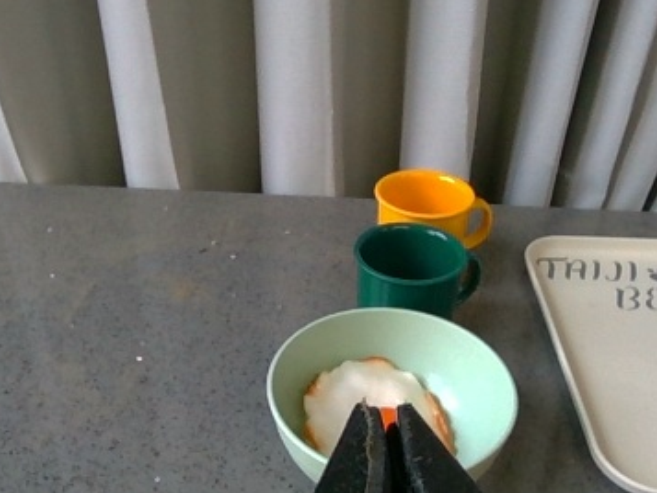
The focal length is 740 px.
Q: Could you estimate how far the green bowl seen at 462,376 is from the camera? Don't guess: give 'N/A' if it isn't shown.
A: 423 millimetres.
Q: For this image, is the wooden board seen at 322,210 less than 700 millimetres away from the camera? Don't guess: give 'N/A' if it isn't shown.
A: N/A
